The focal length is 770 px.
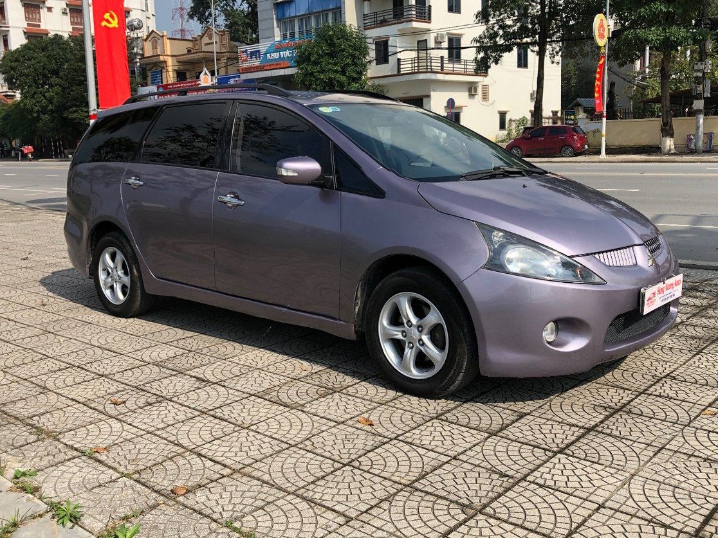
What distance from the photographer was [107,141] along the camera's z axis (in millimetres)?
6399

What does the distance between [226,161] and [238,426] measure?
6.81 feet

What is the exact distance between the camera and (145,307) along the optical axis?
6173 mm

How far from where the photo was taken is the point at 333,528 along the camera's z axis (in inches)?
116

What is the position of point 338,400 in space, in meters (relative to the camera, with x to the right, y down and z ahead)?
(-0.12, 0.74, 4.32)

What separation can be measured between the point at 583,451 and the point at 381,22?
48546 mm

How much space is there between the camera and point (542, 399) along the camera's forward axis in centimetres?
426

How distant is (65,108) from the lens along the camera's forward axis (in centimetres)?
6059

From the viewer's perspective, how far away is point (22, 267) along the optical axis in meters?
8.70

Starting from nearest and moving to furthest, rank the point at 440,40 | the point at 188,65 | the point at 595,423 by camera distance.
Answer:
the point at 595,423
the point at 440,40
the point at 188,65

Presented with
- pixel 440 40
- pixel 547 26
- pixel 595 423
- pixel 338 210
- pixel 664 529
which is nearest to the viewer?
pixel 664 529

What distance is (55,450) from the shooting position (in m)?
3.71

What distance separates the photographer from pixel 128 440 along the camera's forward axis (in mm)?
3830

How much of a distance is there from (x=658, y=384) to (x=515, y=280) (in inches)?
48.8

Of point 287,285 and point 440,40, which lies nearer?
point 287,285

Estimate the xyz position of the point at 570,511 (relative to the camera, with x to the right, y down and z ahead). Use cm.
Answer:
(83, 96, 302)

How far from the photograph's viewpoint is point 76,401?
173 inches

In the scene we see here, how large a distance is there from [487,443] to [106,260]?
385 centimetres

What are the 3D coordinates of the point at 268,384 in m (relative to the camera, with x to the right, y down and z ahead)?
(-0.55, 0.70, 4.63)

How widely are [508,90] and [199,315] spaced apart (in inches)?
2007

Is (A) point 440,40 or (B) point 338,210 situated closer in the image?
(B) point 338,210

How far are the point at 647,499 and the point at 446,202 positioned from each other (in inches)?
72.6

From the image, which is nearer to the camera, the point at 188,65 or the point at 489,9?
the point at 489,9
